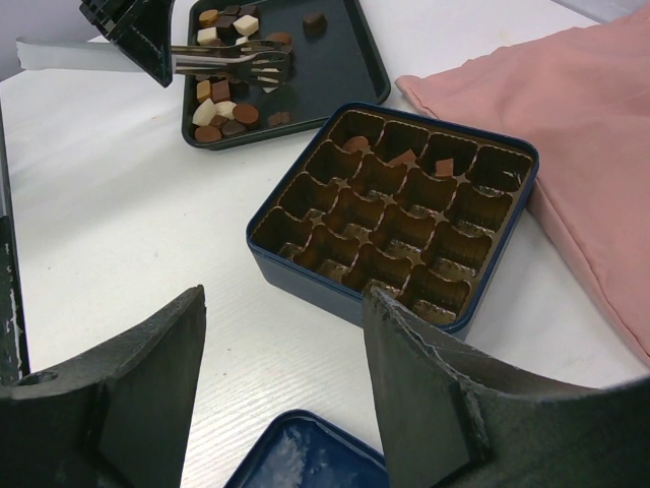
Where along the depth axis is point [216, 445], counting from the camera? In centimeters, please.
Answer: 31.9 centimeters.
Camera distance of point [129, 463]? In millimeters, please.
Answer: 74 millimeters.
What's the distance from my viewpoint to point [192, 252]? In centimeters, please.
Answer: 42.2 centimeters.
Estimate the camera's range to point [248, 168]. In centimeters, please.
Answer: 47.6 centimeters.
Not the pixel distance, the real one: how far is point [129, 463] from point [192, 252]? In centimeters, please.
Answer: 36.3 centimeters.
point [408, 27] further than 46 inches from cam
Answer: No.
